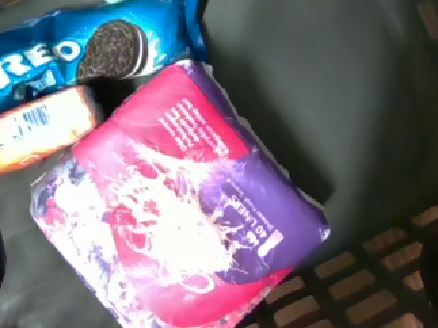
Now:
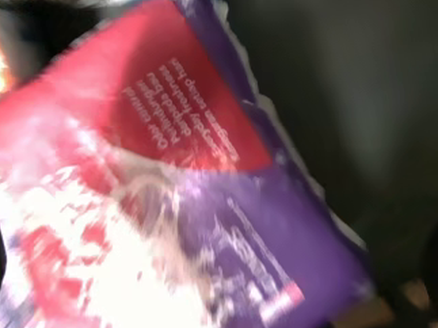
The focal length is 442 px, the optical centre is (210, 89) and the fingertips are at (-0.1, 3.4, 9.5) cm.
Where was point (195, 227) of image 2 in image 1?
[208, 197]
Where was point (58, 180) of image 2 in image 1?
[126, 176]
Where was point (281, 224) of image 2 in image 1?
[261, 190]
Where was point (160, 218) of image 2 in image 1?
[187, 193]
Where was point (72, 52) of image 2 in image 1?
[125, 103]
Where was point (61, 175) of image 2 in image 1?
[127, 172]
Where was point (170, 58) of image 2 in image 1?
[182, 98]
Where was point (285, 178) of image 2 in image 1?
[259, 160]
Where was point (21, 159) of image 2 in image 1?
[103, 166]
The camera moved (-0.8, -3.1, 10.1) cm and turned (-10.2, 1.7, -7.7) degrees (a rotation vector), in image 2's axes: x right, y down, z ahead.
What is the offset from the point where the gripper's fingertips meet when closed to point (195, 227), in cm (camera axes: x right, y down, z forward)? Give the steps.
Match in image 1: (208, 197)
Lens distortion: small
Corrected for the turn = (208, 197) rotated by (10.2, -1.7, 7.7) degrees = (186, 114)
Parallax in y = 114 - 227 = -113 px
Pixels from centre = 114 - 89 = 25 px
Depth = (focal length * move down - pixels from centre * move ahead) / parallax = (442 * (-3.1) - 25 * 10.1) / (-113) = (-1370.2 - 252.5) / (-113) = -1622.7 / (-113) = 14.4 cm
Right of the camera = (x - centre x) * depth / focal length = (195 - 210) * 14.4 / 442 = -0.5 cm
Down from the camera = (y - centre y) * depth / focal length = (227 - 89) * 14.4 / 442 = 4.5 cm
From the fingertips = (right, down, depth) - fingertips = (-0.5, 4.5, 14.4) - (-0.1, 3.4, 9.5) = (-0.4, 1.1, 4.9) cm
Would closing now pinch that exact spot? no
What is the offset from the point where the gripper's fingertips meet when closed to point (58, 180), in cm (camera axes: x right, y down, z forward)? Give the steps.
Match in image 1: (126, 176)
Lens distortion: small
Corrected for the turn = (126, 176) rotated by (10.2, -1.7, 7.7) degrees = (108, 84)
Parallax in y = 84 - 180 = -96 px
Pixels from centre = 84 - 89 = -5 px
Depth = (focal length * move down - pixels from centre * move ahead) / parallax = (442 * (-3.1) - (-5) * 10.1) / (-96) = (-1370.2 - (-50.5)) / (-96) = -1319.7 / (-96) = 13.7 cm
Right of the camera = (x - centre x) * depth / focal length = (58 - 210) * 13.7 / 442 = -4.7 cm
Down from the camera = (y - centre y) * depth / focal length = (180 - 89) * 13.7 / 442 = 2.8 cm
From the fingertips = (right, down, depth) - fingertips = (-4.7, 2.8, 13.7) - (-0.1, 3.4, 9.5) = (-4.6, -0.6, 4.2) cm
Would closing now pinch that exact spot? no
